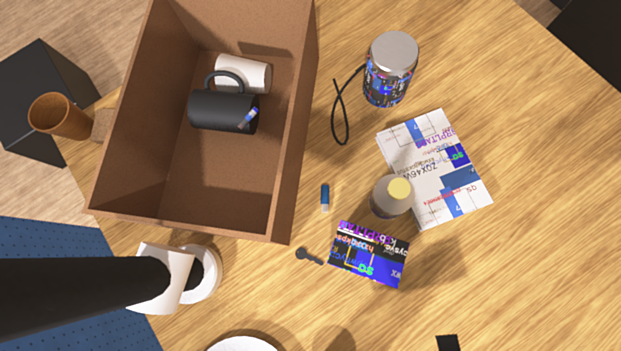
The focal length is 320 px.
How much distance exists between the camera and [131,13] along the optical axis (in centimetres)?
187.4

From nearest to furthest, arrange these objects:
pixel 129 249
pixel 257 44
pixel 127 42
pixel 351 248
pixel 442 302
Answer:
pixel 351 248 → pixel 442 302 → pixel 129 249 → pixel 257 44 → pixel 127 42

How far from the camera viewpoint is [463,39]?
63.8cm

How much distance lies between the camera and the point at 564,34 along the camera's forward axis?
3.294ft

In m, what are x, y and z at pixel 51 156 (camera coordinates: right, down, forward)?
(-1.252, -0.090, 1.544)

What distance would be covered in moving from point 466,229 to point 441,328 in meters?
0.17

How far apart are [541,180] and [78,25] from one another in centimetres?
238.6

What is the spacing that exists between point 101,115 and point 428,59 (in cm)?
65.6

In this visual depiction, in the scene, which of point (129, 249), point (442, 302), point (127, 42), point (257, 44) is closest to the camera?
point (442, 302)

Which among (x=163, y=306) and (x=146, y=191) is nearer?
(x=163, y=306)

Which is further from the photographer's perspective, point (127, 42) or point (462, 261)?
point (127, 42)

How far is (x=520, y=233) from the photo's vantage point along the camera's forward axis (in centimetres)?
53.9

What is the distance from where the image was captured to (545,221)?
0.54 m

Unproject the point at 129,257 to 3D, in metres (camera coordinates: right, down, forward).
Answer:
(-0.204, 0.093, 0.360)

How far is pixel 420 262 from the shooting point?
1.770 feet

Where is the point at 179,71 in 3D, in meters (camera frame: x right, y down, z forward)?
(-0.249, -0.198, 0.606)

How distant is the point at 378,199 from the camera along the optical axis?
0.48 metres

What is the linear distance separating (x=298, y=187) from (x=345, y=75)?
0.25 m

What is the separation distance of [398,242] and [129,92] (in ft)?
1.45

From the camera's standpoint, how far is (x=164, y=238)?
584 millimetres

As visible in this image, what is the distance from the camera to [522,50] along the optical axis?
62.2cm

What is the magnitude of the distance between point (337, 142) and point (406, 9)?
12.97 inches

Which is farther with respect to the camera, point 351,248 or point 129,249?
point 129,249
